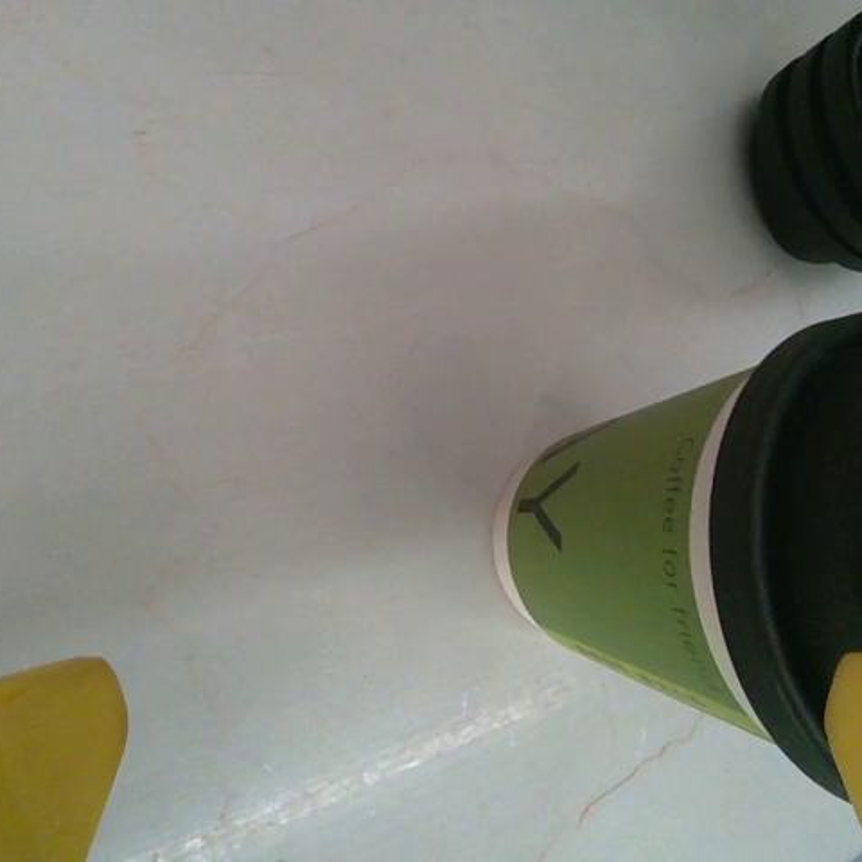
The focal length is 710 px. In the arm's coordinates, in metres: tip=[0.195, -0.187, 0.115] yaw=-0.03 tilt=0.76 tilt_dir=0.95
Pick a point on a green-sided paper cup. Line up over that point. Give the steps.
Green-sided paper cup: at (642, 541)
Spot straight below the gripper: (292, 623)
Gap right in the image ≈ 0.044 m
Gap up in the image ≈ 0.019 m
Image right, in the arm's axes = (cos(yaw), sin(yaw)) = (cos(-0.03), sin(-0.03)) = (1.000, -0.030)
Image up, in the arm's axes = (-sin(yaw), cos(yaw)) = (0.030, 1.000)
Move = gap right × image right + gap up × image up = 0.044 × (1.000, -0.030) + 0.019 × (0.030, 1.000) = (0.045, 0.018) m
Target = tip + move = (0.195, -0.187) + (0.045, 0.018) = (0.240, -0.169) m
Length of the move = √(0.045² + 0.018²) = 0.048 m
Lined up before the move (within 0.02 m)? 0.048 ≥ 0.02, so no
